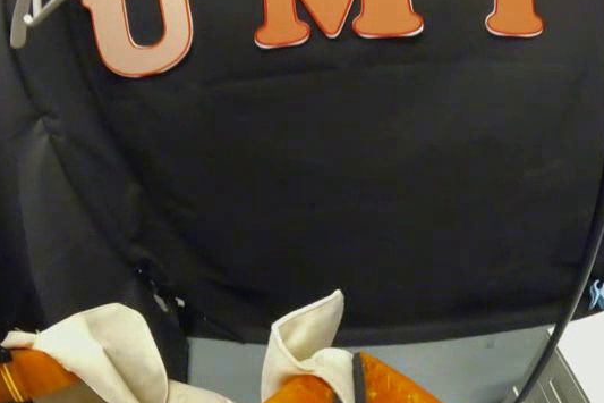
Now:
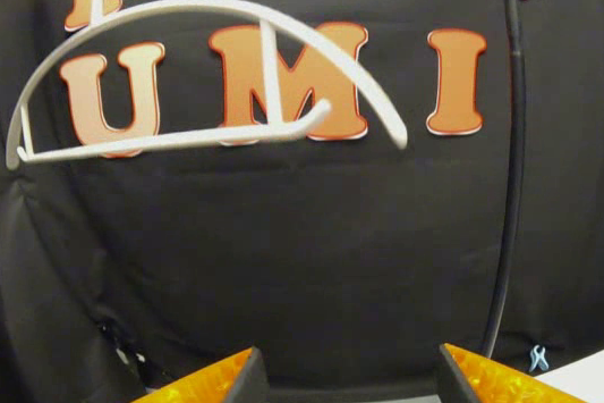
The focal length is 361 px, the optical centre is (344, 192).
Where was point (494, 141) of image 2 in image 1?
[556, 48]
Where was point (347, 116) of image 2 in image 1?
[400, 12]
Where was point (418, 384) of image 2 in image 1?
[477, 321]
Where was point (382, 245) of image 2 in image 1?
[443, 158]
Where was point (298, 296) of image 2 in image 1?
[352, 219]
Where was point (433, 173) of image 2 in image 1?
[494, 75]
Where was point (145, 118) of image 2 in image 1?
[176, 30]
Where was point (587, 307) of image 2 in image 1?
out of view
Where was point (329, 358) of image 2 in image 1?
[384, 290]
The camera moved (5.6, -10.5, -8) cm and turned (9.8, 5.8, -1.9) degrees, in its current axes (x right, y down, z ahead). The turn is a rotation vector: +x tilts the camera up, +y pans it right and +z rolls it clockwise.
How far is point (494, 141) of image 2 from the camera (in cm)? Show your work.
In image 1: (556, 48)
Lens distortion: too large to triangulate
Depth ~ 95.5 cm
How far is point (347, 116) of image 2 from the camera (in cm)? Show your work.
In image 1: (400, 12)
Lens distortion: too large to triangulate
Depth ~ 87.4 cm
